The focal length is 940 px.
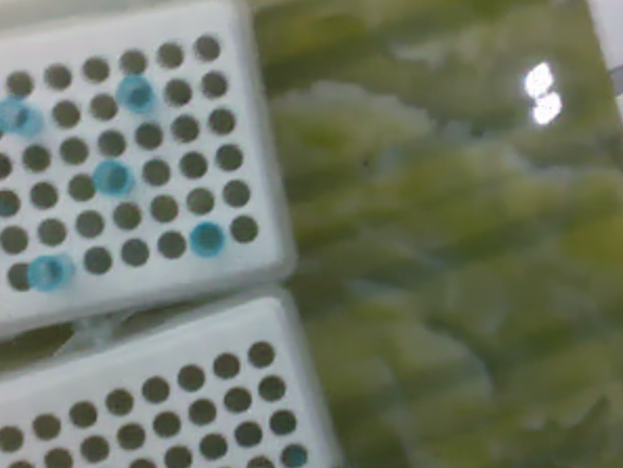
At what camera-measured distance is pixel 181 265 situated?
0.879 ft

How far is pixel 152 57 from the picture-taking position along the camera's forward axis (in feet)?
0.874

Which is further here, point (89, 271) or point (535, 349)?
point (535, 349)

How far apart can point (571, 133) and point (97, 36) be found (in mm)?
167

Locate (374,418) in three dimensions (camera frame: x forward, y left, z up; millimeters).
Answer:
(330, -22, -64)

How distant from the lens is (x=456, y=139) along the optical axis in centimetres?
32.9

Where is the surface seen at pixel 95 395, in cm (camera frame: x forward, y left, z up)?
(27.0, 6.1, -4.6)

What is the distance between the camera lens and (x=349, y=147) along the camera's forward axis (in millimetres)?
327

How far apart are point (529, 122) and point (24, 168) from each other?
171 millimetres

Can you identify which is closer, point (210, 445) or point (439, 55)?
point (210, 445)

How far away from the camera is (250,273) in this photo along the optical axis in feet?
0.887

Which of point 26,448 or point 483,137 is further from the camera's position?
point 483,137

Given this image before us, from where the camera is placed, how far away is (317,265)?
1.074 feet

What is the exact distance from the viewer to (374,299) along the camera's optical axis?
0.329m

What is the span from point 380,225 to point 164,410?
103 millimetres

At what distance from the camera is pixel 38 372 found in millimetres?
275

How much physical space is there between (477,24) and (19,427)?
19.8 cm

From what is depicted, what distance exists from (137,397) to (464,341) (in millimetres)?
121

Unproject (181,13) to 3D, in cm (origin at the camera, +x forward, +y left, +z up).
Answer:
(26.9, 3.7, 6.3)

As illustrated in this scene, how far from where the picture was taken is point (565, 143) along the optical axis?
332 millimetres

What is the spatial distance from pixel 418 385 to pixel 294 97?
0.109 meters
